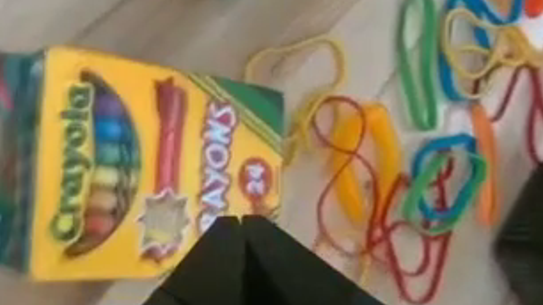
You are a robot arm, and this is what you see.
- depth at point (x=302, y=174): 273 mm
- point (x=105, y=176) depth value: 176 mm
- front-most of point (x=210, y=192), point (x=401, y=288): point (x=210, y=192)
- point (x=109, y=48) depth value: 209 mm
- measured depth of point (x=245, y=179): 213 mm
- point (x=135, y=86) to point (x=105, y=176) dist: 31 mm
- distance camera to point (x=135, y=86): 184 mm
